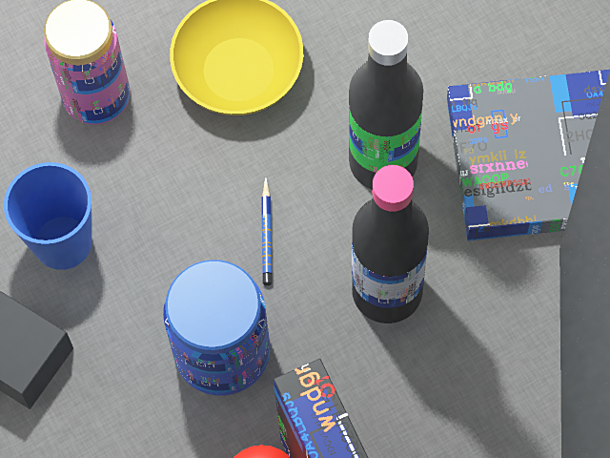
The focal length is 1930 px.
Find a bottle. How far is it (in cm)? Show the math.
Position in the image: (389, 249)
Endpoints: (352, 244), (427, 244)
Size in pixels = 427 - 352 = 75 px
Actual size ≈ 5.8 cm
Distance from the camera = focal length * actual size / size in pixels = 1930 * 5.8 / 75 = 149.3 cm
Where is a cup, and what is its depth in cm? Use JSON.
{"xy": [51, 214], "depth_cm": 165.8}
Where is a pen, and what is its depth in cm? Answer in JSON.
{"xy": [266, 237], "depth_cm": 164.9}
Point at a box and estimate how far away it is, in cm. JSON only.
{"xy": [29, 351], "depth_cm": 157.9}
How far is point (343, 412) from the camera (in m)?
1.42
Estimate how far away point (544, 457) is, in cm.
158.2
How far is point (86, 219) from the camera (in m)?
1.57
